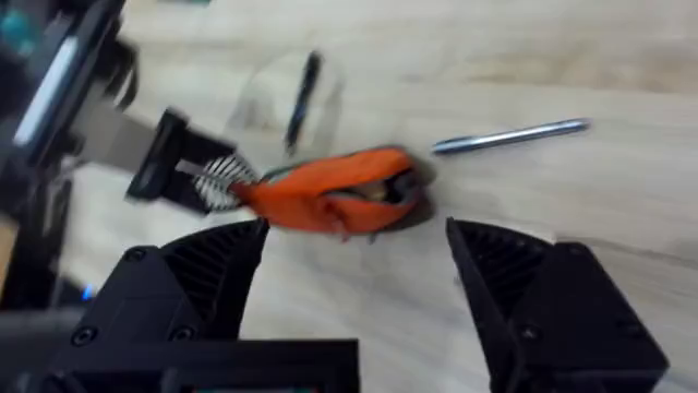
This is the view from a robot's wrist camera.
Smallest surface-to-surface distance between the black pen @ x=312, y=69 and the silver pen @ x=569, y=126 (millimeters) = 193 millimetres
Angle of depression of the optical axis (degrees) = 57°
